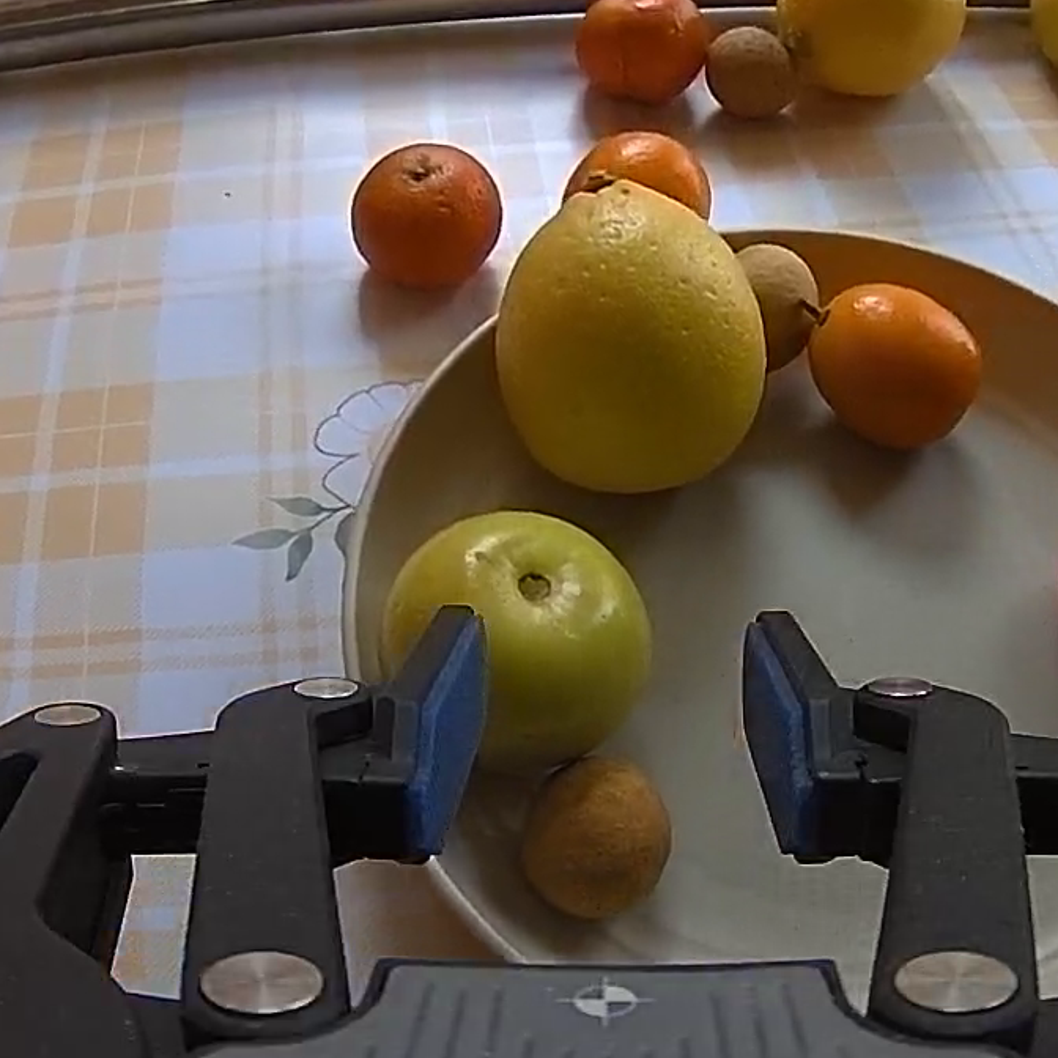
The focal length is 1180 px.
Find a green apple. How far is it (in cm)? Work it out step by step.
Location: (564, 617)
Opposite edges: (438, 532), (608, 732)
Size in pixels = sqrt((608 - 438)^2 + (732 - 532)^2) = 262 px
Real size ≈ 4.5 cm
Distance = focal length * real size / size in pixels = 1180 * 4.5 / 262 = 20.3 cm
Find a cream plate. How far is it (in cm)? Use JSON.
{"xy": [923, 561], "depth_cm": 25.4}
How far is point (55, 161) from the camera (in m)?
0.326
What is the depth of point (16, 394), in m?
0.270
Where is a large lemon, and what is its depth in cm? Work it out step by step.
Location: (633, 355)
Opposite edges: (597, 190), (657, 488)
Size in pixels = sqrt((657 - 597)^2 + (488 - 190)^2) = 304 px
Real size ≈ 6.1 cm
Distance = focal length * real size / size in pixels = 1180 * 6.1 / 304 = 23.7 cm
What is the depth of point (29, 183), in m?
0.320
